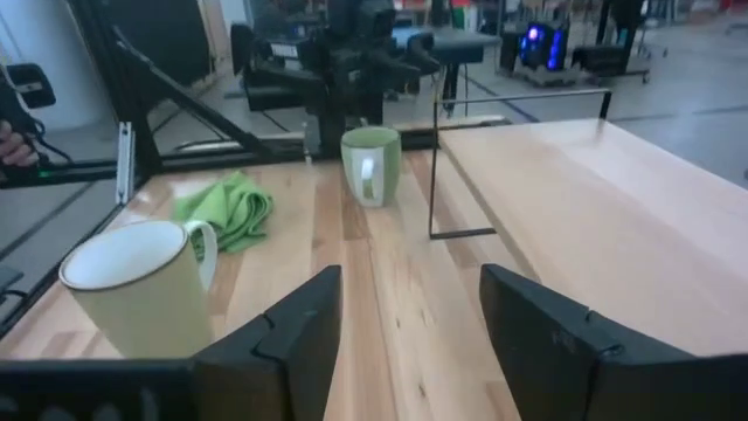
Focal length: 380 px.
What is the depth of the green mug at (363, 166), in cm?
55.3
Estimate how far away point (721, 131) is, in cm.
295.3
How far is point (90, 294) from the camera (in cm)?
27.8
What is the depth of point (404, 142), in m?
0.779
